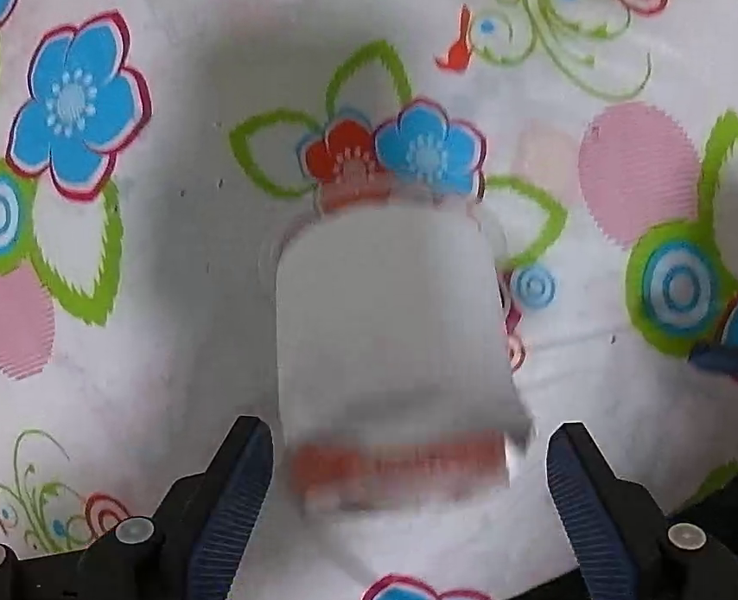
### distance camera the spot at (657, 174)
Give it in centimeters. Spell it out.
nineteen centimetres

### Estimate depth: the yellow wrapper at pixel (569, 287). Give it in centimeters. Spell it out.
not found

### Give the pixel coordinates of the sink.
not in frame

